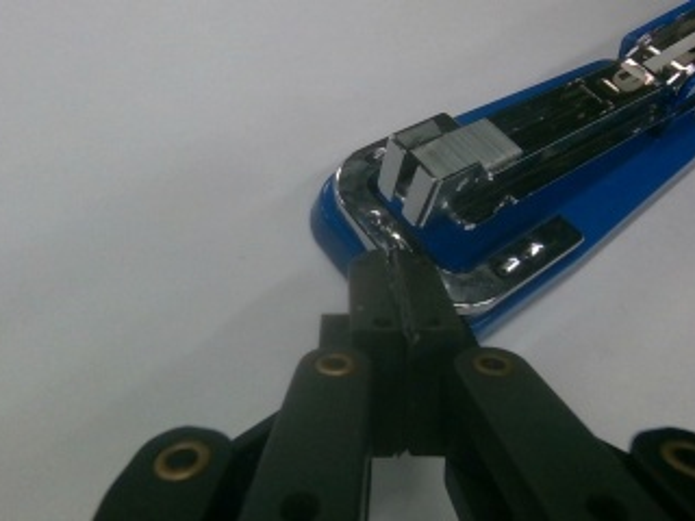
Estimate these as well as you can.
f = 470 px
depth reading for point (402, 29) (m): 0.185
straight-line distance point (476, 44) to point (452, 87) (m): 0.031
point (1, 229) observed depth (m): 0.117
more distant of point (452, 87) / point (372, 168): point (452, 87)
point (266, 294) camera range (m): 0.116
lens-to-point (476, 44) distance (m): 0.185
distance camera to point (150, 272) (m): 0.116
real distance point (402, 29) to point (266, 294) (m): 0.128
